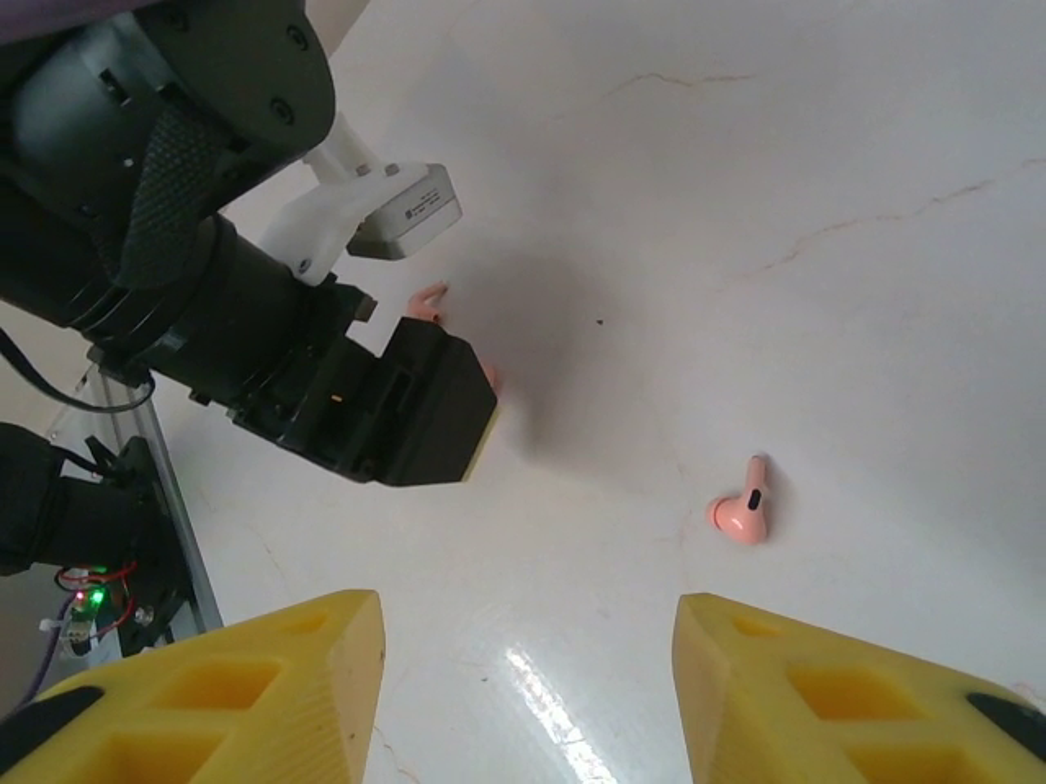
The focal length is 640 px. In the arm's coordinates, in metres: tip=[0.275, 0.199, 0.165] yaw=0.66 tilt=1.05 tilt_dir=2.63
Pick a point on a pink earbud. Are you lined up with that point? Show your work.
Pink earbud: pixel (429, 301)
Going straight down, the gripper lands at: (791, 670)
Error right in the image ≈ -0.174 m
Error up in the image ≈ 0.211 m
Image right, in the arm's axes = (cos(yaw), sin(yaw)) = (cos(0.66), sin(0.66)) = (0.790, 0.613)
Image up, in the arm's axes = (-sin(yaw), cos(yaw)) = (-0.613, 0.790)
Move = error right · image right + error up · image up = -0.174 · (0.790, 0.613) + 0.211 · (-0.613, 0.790) = (-0.267, 0.060) m
Goal = tip + move = (0.275, 0.199) + (-0.267, 0.060) = (0.008, 0.259) m
Length of the move = √((-0.267)² + 0.060²) = 0.274 m
Lined up (within 0.02 m)? 0.274 ≥ 0.02, so no
